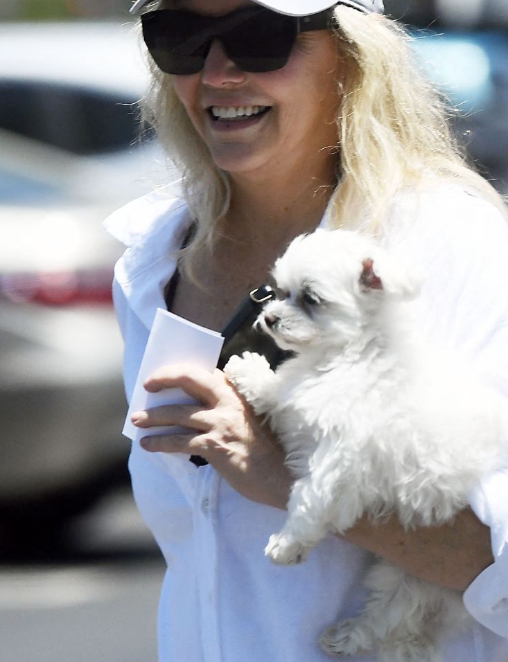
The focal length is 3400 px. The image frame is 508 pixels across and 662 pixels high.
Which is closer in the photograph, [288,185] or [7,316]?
[288,185]

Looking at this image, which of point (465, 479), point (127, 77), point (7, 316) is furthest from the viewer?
point (127, 77)

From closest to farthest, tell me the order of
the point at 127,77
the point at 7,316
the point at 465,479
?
the point at 465,479
the point at 7,316
the point at 127,77

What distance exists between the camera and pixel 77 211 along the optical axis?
15528mm

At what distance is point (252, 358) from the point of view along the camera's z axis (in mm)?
4758

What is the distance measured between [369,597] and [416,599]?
0.11 metres

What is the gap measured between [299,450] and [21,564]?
37.5ft

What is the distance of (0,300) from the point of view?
1485cm

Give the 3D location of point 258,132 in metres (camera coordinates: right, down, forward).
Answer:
(0.01, -0.28, 4.81)

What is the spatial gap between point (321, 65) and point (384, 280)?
1.80 feet

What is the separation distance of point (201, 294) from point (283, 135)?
42 centimetres

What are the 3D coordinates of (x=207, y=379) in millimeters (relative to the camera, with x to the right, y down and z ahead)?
(-63, 65, 4583)

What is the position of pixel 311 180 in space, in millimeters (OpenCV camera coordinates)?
(83, -218, 4932)

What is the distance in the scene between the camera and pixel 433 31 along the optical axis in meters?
6.02

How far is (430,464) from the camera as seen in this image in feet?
14.5

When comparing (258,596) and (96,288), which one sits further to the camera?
(96,288)

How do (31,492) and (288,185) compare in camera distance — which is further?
(31,492)

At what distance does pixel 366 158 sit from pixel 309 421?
1.22 ft

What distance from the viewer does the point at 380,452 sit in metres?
4.55

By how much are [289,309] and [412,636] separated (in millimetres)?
487

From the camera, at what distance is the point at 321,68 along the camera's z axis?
4.80 m

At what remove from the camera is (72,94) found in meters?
20.1

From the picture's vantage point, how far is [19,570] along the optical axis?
1580cm
